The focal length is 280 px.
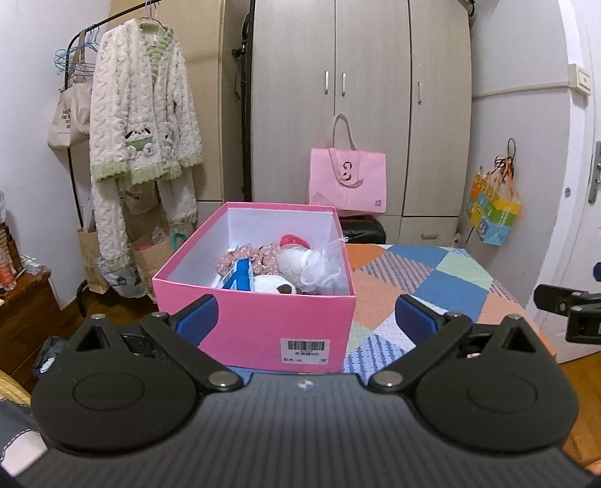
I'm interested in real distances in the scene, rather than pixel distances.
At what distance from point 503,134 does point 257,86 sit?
42.24 inches

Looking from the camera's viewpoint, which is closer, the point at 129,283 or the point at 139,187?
the point at 129,283

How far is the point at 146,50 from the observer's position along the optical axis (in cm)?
75.9

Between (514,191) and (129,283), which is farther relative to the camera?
(129,283)

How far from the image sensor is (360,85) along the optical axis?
41.86 inches

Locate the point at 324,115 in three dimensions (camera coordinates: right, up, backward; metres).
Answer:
(0.089, 0.489, -1.108)

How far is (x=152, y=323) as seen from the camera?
0.084 m

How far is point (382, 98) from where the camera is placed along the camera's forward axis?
108.7 cm

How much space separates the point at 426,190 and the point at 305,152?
0.611 metres

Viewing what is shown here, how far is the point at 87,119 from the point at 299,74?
95.4 centimetres

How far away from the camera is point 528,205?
0.772 m

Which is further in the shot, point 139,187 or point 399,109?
point 139,187

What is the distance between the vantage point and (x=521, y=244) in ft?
2.662

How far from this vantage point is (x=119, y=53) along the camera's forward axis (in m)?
0.639

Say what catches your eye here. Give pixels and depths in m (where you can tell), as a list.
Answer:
- white mesh puff (319, 267)
- white plush toy (272, 282): 0.329 m
- floral cloth doll (255, 259)
- patchwork-covered counter (424, 277): 0.484 m

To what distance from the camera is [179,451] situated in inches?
1.40

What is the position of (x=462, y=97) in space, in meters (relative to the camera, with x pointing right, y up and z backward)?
(0.765, 0.650, -1.081)

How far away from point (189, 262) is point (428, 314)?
311mm
